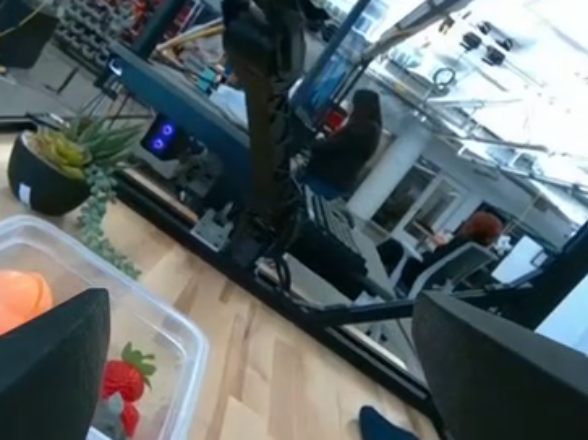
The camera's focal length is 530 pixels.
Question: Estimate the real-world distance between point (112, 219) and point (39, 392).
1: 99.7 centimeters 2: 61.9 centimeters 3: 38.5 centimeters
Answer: 2: 61.9 centimeters

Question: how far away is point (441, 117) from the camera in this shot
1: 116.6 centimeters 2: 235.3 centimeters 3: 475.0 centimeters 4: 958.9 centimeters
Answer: 3: 475.0 centimeters

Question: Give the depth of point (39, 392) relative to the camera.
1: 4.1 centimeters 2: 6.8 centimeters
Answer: 2: 6.8 centimeters

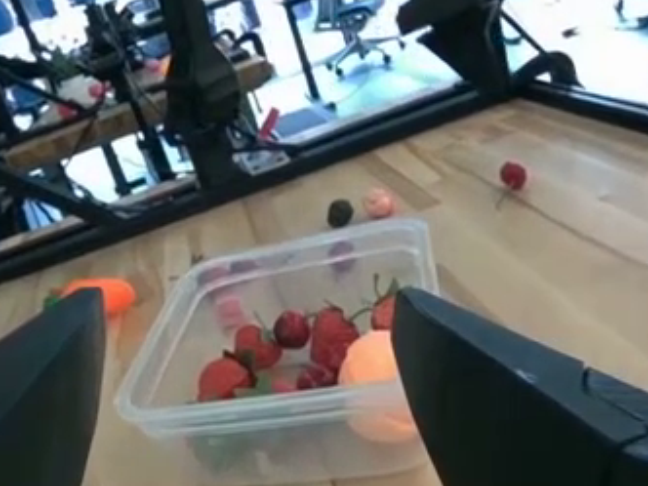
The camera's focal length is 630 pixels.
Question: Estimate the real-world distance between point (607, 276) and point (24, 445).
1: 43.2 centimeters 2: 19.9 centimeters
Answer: 1: 43.2 centimeters

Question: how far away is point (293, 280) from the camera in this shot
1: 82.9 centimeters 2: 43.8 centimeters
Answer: 2: 43.8 centimeters

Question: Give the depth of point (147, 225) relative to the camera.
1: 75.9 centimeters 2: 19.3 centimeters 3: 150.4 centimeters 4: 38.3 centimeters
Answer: 1: 75.9 centimeters

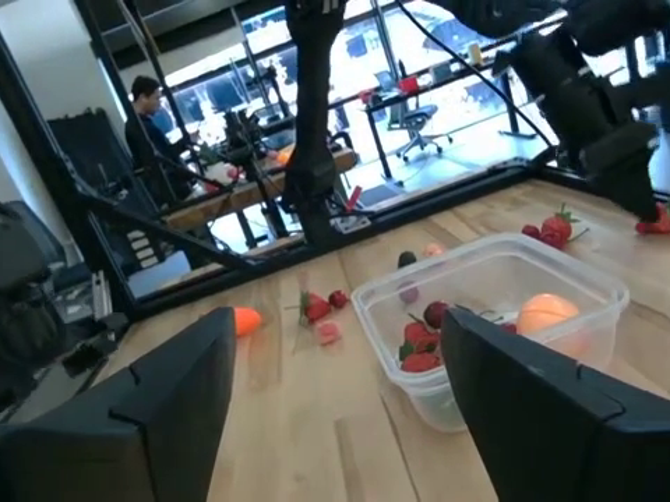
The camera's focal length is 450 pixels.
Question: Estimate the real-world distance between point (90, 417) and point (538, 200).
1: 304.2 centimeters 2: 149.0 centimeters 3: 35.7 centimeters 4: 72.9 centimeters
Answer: 4: 72.9 centimeters

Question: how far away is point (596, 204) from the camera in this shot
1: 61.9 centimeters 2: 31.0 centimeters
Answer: 1: 61.9 centimeters

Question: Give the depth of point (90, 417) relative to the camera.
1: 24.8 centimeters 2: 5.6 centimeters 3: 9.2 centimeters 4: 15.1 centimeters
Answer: 2: 5.6 centimeters

